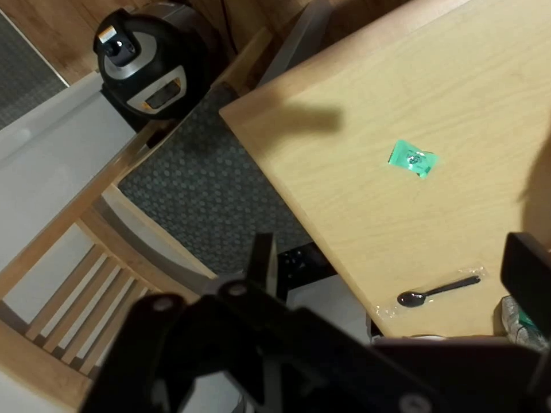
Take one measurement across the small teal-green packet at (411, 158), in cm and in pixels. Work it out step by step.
Physical size ≈ 5.8 cm
Edges: (392, 150), (431, 167)
Apparent size = √((431 − 392)² + (167 − 150)²) = 43 px
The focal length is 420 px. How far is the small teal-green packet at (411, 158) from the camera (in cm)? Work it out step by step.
Depth = focal length × physical size / apparent size = 420 × 5.8 / 43 = 56.7 cm
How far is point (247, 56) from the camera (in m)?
1.035
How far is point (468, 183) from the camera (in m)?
0.568
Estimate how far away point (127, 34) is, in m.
1.024
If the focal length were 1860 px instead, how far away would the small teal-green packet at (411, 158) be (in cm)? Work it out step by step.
Depth = focal length × physical size / apparent size = 1860 × 5.8 / 43 = 250.9 cm
